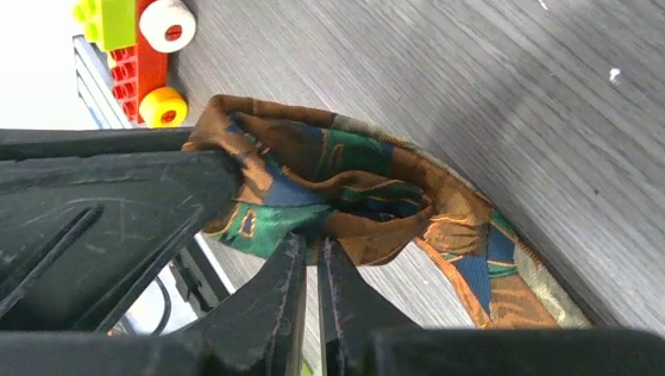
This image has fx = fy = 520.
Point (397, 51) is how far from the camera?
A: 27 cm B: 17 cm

B

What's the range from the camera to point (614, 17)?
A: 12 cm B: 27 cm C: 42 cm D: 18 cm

A

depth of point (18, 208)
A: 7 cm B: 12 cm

B

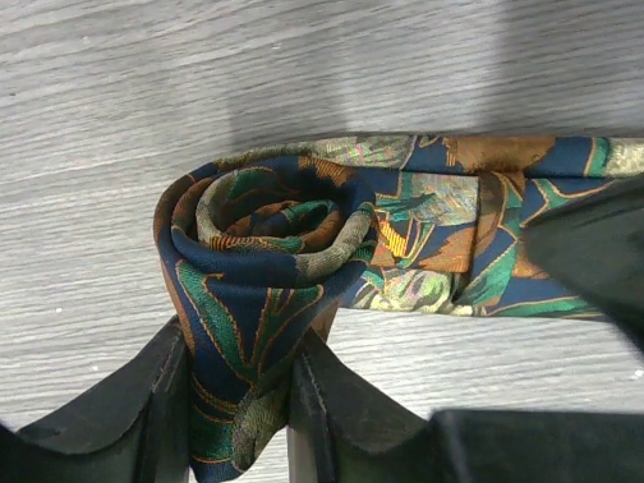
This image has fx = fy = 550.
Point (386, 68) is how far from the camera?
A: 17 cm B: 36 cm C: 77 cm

A

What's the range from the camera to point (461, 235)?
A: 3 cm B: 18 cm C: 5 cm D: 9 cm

B

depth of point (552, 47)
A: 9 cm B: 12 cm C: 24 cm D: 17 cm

D

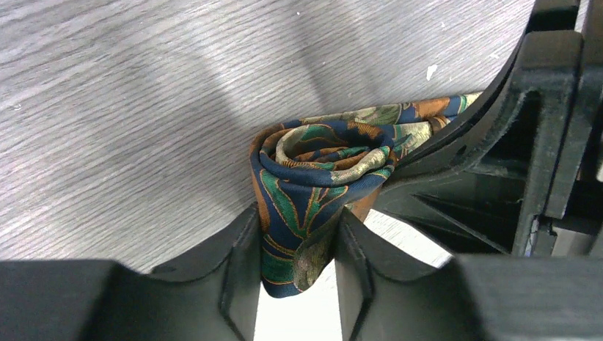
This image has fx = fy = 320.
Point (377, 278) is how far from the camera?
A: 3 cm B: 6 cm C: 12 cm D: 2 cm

B

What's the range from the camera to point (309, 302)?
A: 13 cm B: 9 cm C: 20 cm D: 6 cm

C

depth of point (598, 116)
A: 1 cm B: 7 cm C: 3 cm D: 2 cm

B

